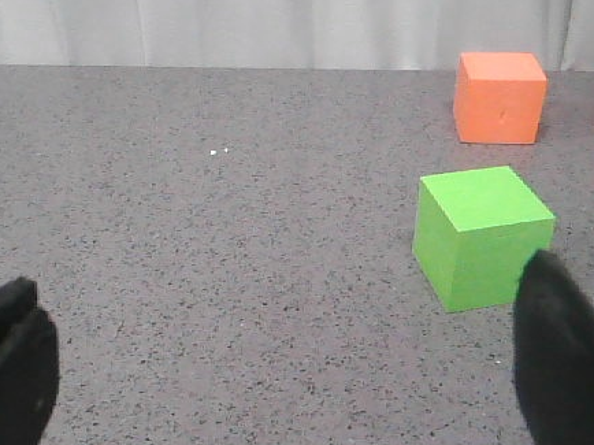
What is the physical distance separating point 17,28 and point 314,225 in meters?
0.44

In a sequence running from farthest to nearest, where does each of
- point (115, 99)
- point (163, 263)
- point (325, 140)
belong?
point (115, 99)
point (325, 140)
point (163, 263)

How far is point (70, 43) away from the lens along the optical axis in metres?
0.72

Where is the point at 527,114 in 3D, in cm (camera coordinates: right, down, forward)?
(19.2, -9.0, 55.4)

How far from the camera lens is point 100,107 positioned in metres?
0.65

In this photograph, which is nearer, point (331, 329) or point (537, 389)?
point (537, 389)

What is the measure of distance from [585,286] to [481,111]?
0.19 meters

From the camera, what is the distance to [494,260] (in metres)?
0.39

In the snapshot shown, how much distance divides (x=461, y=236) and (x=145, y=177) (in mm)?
275

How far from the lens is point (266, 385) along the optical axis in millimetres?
368

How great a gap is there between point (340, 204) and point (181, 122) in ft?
0.64

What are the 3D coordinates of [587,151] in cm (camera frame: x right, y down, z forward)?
(24.5, -6.0, 56.4)

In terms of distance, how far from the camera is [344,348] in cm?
38.9

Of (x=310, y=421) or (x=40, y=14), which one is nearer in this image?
(x=310, y=421)

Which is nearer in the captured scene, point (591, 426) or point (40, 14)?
point (591, 426)

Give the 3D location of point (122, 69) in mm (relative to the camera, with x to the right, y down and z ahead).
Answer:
(-189, -166, 722)

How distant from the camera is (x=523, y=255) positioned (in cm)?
39.4

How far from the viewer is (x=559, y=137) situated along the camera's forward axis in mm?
582

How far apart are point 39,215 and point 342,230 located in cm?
22.5

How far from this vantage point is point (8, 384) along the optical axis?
8.5 cm

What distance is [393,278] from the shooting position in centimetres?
43.7

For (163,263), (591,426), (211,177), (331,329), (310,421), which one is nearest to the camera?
(591,426)

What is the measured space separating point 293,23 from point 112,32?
0.19 metres
